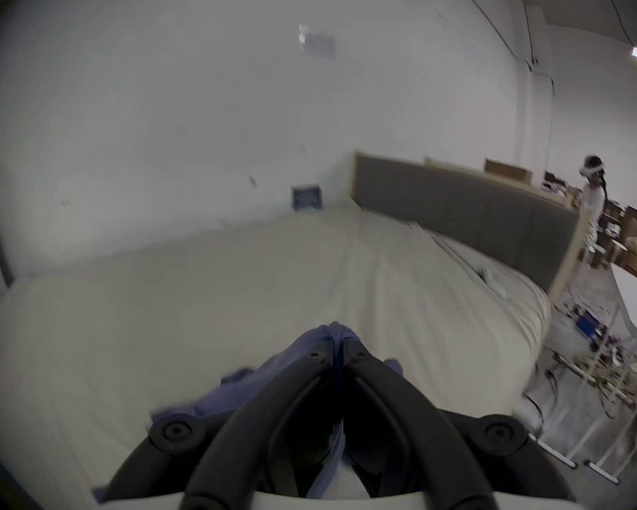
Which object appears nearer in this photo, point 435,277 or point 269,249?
point 435,277

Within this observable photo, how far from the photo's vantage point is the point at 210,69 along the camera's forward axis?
27.66 inches

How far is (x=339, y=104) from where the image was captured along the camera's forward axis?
108.7 cm

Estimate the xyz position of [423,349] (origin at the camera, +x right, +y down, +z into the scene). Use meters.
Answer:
(0.212, 0.198, 0.404)

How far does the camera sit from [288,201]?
1.21 metres

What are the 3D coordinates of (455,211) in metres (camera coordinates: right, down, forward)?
(0.528, -0.164, 0.751)

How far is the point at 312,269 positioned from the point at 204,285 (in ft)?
1.02

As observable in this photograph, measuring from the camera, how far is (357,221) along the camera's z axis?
1007 mm

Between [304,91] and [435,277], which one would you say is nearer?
[435,277]

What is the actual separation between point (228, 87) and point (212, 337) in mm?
1013

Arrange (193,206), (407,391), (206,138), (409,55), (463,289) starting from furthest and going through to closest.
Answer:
(409,55)
(193,206)
(206,138)
(463,289)
(407,391)

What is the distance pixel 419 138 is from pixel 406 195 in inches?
36.83

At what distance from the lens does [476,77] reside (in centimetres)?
152.2

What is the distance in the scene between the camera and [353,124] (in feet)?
3.90

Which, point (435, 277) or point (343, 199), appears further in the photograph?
point (343, 199)

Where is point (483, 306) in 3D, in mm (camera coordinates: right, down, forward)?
(446, 149, 492)

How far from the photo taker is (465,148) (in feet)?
6.23

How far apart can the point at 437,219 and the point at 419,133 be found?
108.0 cm

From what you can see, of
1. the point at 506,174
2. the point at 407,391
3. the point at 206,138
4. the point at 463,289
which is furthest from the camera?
the point at 506,174

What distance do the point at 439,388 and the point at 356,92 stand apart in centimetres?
143.7

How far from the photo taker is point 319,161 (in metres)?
1.20

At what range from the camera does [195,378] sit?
0.33 meters

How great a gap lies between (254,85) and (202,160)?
0.43 m
